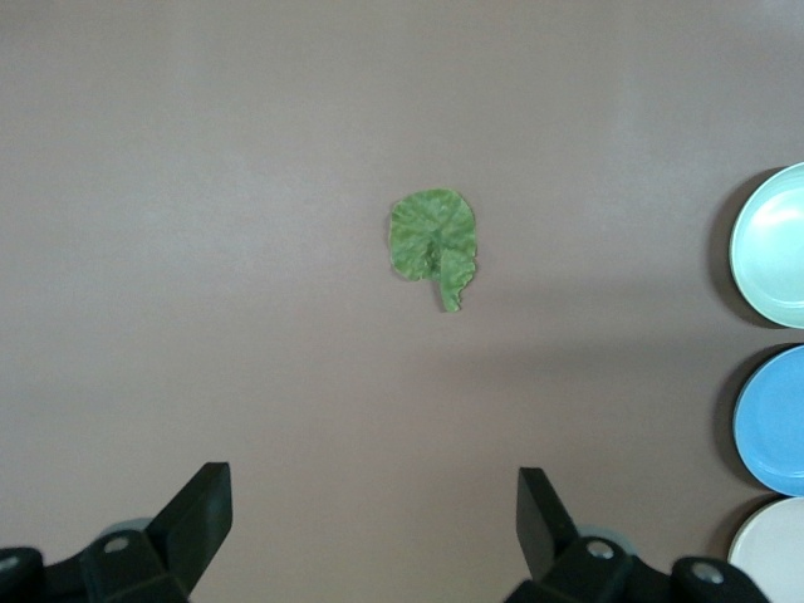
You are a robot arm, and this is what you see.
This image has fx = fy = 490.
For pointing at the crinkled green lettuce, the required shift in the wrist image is up.
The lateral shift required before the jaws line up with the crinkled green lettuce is 4.3 cm right.
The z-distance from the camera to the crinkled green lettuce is 58.7 cm.
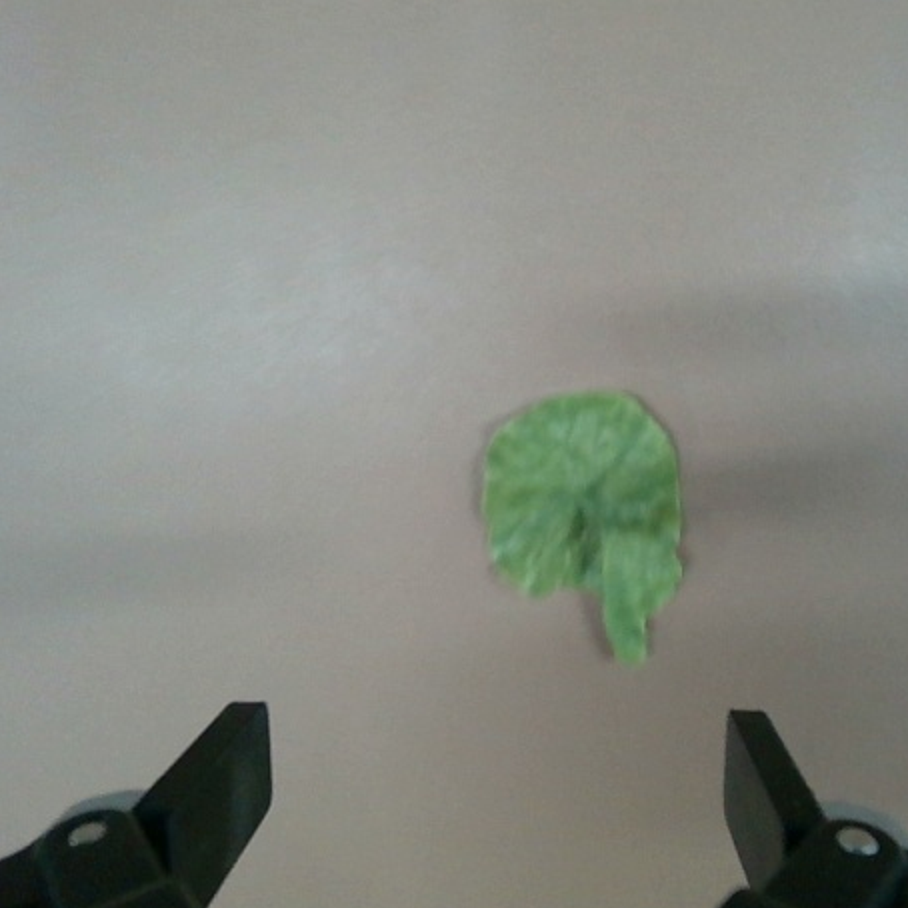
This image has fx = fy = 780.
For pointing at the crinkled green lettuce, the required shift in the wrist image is up.
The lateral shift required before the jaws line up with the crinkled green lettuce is 2.9 cm right.
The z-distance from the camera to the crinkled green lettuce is 40.3 cm.
